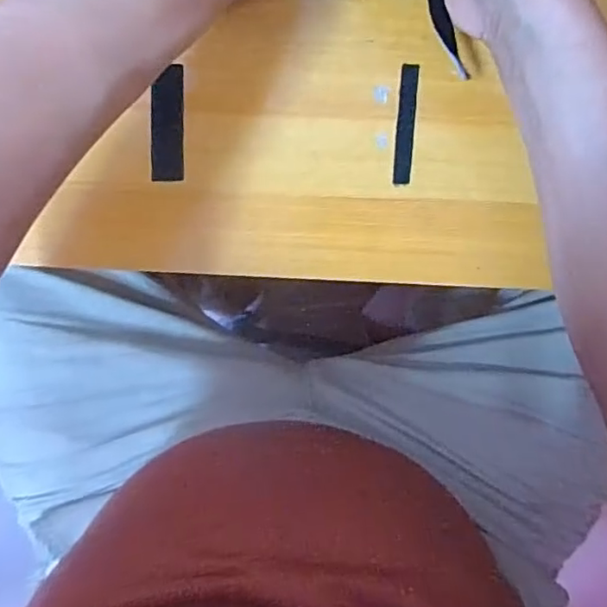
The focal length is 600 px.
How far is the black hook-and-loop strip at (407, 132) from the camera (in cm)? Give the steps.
Edge pixels: (410, 63), (400, 187)
Real size: about 7.5 cm
Size in pixels = sqrt((410 - 400)^2 + (187 - 63)^2) = 124 px
Distance from the camera = focal length * real size / size in pixels = 600 * 7.5 / 124 = 36.3 cm
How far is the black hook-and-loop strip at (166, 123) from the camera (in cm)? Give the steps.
Edge pixels: (166, 68), (166, 182)
Real size: about 6.9 cm
Size in pixels = 182 - 68 = 114 px
Distance from the camera = focal length * real size / size in pixels = 600 * 6.9 / 114 = 36.3 cm
